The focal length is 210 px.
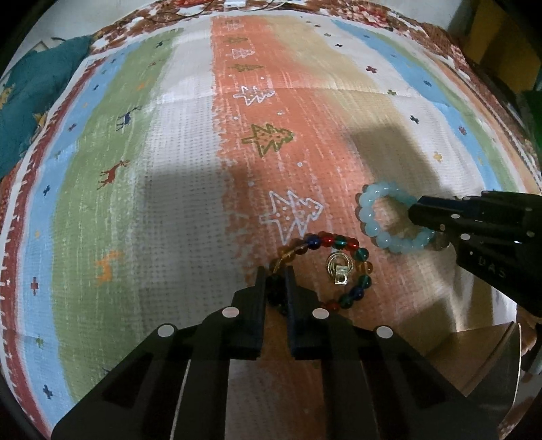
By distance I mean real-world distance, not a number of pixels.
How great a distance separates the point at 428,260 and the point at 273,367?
13.9cm

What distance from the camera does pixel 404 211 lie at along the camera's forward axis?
0.147 metres

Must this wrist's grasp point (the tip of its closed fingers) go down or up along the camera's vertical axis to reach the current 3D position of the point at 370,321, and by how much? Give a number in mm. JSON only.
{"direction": "down", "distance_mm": 29}

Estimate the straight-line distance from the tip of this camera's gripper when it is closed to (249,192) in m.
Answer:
0.060

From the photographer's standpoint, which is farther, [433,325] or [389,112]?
[389,112]

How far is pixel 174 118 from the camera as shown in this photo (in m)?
0.165

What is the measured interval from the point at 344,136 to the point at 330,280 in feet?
0.412

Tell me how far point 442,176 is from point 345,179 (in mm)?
128

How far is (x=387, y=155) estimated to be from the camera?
167mm

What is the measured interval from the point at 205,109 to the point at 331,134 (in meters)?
0.122

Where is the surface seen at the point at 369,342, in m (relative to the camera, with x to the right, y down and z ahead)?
(0.035, 0.044, 0.062)

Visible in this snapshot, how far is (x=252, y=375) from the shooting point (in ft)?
0.323

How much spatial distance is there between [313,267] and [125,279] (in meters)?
0.126

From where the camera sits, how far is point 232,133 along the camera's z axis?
162 millimetres

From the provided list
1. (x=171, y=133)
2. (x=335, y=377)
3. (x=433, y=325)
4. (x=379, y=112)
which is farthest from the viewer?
(x=379, y=112)

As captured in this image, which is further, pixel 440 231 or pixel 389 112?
pixel 389 112

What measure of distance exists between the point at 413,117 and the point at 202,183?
260 mm

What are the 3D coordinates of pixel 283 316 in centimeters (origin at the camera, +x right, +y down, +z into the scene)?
(0.5, 5.5, 11.4)

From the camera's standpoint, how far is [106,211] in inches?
4.99

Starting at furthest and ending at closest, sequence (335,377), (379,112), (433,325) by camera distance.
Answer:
(379,112) → (433,325) → (335,377)

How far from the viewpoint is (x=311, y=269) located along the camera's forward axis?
126mm

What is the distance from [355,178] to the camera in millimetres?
153

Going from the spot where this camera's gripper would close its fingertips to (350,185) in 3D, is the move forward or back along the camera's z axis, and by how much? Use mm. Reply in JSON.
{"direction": "forward", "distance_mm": 20}

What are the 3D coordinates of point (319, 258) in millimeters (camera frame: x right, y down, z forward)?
(28, 22, 129)

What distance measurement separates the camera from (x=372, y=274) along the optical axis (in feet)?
0.417

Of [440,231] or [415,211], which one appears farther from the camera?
[415,211]

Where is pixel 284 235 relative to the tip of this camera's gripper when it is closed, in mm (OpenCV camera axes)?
(6, -28, 2)
